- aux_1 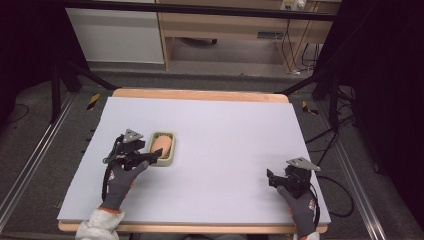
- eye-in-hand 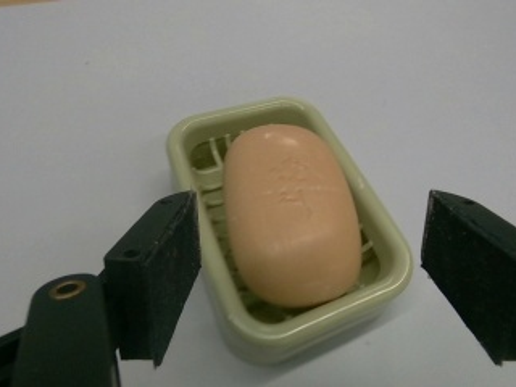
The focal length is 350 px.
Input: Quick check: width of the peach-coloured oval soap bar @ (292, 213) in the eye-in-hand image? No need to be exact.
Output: 0.06 m
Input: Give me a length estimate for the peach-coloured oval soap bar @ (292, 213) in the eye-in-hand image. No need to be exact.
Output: 0.08 m
